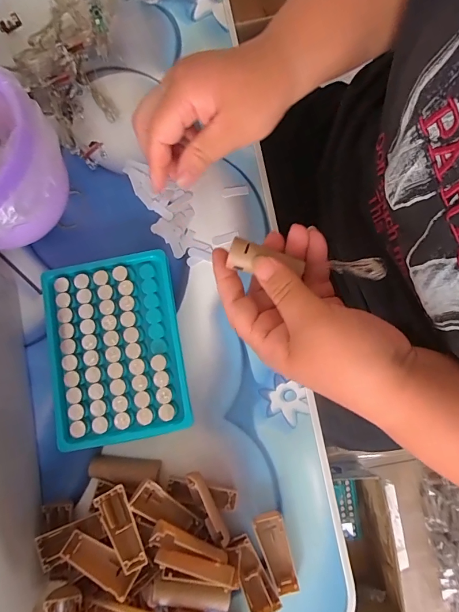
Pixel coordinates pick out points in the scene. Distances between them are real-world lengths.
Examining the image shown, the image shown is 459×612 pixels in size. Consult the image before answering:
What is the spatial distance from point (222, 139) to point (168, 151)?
3.9 centimetres

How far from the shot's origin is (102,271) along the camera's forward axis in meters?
0.277

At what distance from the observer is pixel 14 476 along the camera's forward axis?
0.252 m

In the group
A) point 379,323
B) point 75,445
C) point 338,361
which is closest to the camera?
point 338,361

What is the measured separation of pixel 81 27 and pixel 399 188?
0.307 m

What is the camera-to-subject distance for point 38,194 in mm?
249

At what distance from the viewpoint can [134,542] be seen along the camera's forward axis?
24.3cm

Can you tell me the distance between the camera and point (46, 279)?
0.280 metres

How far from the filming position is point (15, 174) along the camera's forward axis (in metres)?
0.227

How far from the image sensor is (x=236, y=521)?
0.853ft

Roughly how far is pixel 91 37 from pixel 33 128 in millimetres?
152

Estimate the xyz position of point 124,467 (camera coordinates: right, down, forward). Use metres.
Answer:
(-0.075, 0.115, 0.265)

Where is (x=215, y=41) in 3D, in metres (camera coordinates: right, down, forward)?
(-0.012, -0.240, 0.335)

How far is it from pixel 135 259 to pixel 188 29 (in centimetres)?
22.8

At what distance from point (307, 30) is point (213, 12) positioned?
0.147 metres

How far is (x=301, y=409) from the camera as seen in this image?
0.277 meters

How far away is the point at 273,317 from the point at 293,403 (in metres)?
0.079

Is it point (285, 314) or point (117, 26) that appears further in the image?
point (117, 26)

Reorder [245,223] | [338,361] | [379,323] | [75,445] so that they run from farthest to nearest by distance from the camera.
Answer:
[245,223] > [75,445] > [379,323] > [338,361]

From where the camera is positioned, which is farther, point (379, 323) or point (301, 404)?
point (301, 404)

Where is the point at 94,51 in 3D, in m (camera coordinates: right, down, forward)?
(-0.121, -0.228, 0.332)

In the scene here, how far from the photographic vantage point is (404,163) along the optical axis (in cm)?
21.8

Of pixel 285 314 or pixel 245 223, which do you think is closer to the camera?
pixel 285 314
